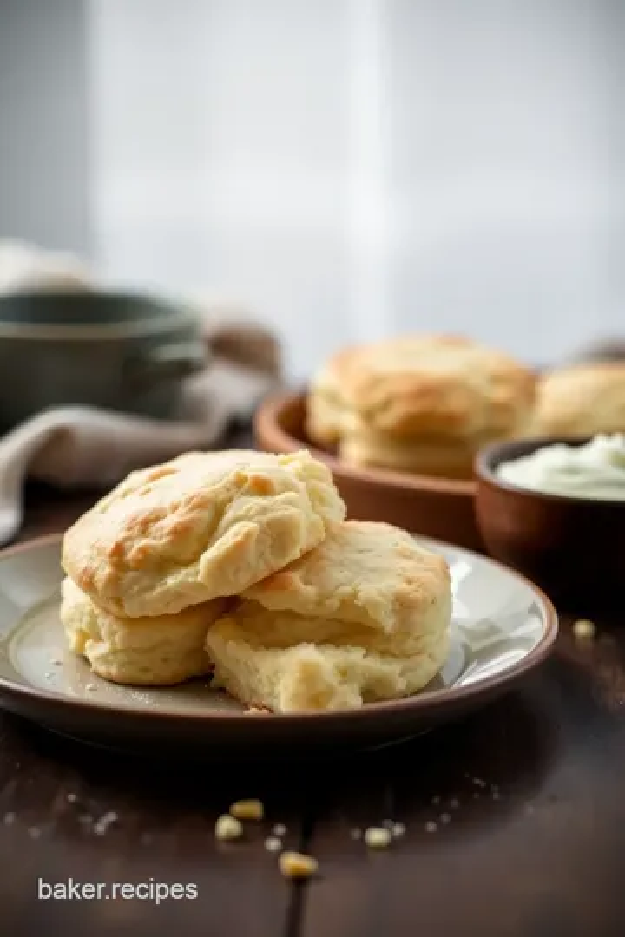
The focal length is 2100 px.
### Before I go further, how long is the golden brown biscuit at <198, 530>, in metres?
0.07 m.

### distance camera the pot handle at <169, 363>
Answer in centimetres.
83 cm.

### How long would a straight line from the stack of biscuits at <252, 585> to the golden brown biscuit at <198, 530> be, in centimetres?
2 cm.

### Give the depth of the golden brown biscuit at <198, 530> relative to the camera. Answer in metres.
0.53 m.

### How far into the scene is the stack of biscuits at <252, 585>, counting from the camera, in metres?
0.53 m.

